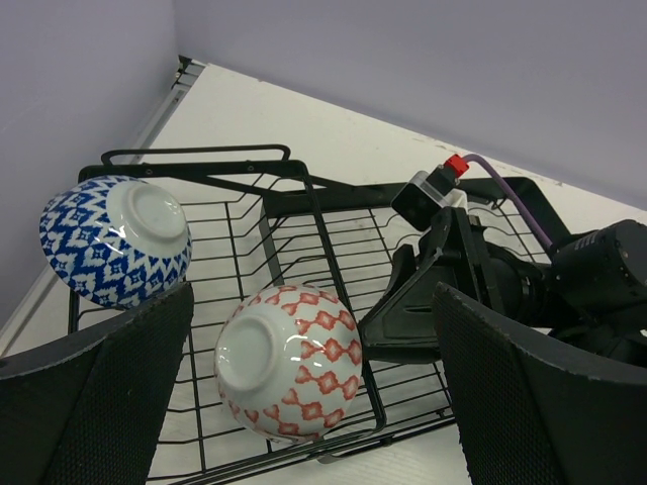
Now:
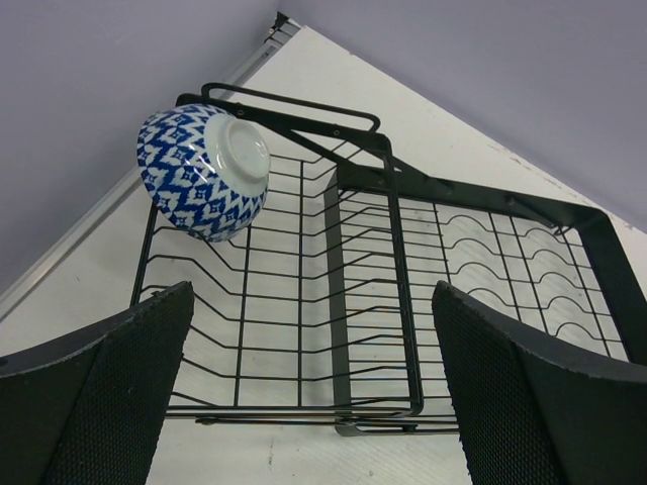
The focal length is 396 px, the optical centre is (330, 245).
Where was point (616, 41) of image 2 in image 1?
[498, 22]
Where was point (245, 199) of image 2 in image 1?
[166, 260]
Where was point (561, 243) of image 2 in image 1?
[499, 216]
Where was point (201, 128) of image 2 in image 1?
[103, 203]
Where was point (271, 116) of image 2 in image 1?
[182, 168]
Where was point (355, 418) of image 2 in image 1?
[321, 451]
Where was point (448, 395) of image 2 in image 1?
[421, 394]
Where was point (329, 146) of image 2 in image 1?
[248, 181]
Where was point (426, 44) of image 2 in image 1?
[328, 57]
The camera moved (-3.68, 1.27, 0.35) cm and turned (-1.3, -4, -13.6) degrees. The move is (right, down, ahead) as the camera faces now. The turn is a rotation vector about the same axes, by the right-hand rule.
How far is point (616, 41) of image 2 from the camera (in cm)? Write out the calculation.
Match in image 1: (498, 22)
Lens distortion: small
Without the rotation = (498, 22) rotated by (1.3, 4, 13.6) degrees = (586, 53)
Disparity in x = 586 - 616 = -30 px
Pixels from centre = 586 - 330 = 256 px
Depth = (focal length * move right - pixels from centre * move ahead) / disparity = (396 * (-3.68) - 256 * 0.35) / (-30) = (-1457.28 - 89.6) / (-30) = -1546.88 / (-30) = 51.6 cm
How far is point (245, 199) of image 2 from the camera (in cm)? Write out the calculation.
Match in image 1: (166, 260)
Lens distortion: small
Without the rotation = (166, 260) rotated by (1.3, 4, 13.6) degrees = (199, 216)
Disparity in x = 199 - 245 = -46 px
Pixels from centre = 199 - 330 = -131 px
Depth = (focal length * move right - pixels from centre * move ahead) / disparity = (396 * (-3.68) - (-131) * 0.35) / (-46) = (-1457.28 - (-45.85)) / (-46) = -1411.43 / (-46) = 30.7 cm
